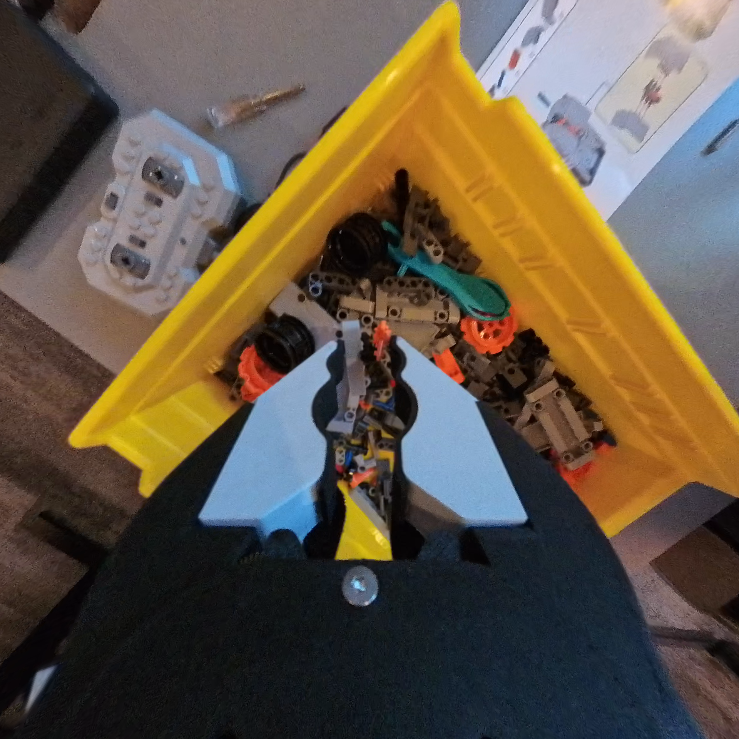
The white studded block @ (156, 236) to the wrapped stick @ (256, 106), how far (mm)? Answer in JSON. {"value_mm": 97}
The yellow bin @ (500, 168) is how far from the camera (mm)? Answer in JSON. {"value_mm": 129}
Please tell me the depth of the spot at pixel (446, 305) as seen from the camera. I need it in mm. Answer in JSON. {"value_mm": 207}
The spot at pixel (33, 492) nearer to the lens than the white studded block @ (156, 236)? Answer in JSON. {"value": false}
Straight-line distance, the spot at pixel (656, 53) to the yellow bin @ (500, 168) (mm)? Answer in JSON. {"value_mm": 162}
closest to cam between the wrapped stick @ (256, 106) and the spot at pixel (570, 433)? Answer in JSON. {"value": "wrapped stick @ (256, 106)"}
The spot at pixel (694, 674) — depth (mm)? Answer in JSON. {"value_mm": 1367}
